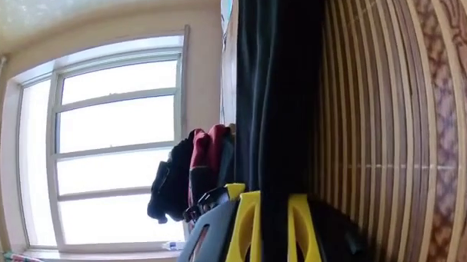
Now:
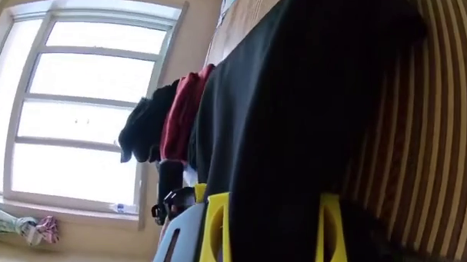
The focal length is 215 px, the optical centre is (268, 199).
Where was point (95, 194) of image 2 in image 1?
[146, 236]
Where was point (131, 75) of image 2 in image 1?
[153, 114]
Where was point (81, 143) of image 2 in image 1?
[122, 191]
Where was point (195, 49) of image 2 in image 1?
[208, 72]
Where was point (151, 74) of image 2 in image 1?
[173, 108]
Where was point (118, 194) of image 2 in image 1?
[168, 233]
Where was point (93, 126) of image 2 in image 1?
[128, 172]
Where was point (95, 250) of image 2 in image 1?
out of view
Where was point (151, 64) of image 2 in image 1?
[171, 98]
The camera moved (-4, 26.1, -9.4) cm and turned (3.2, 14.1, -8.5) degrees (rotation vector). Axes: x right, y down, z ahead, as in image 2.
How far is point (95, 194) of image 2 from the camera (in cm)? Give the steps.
In image 1: (146, 236)
Lens distortion: too large to triangulate
Estimated depth: about 146.4 cm
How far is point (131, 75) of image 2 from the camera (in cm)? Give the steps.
In image 1: (153, 114)
Lens distortion: too large to triangulate
Estimated depth: about 141.6 cm
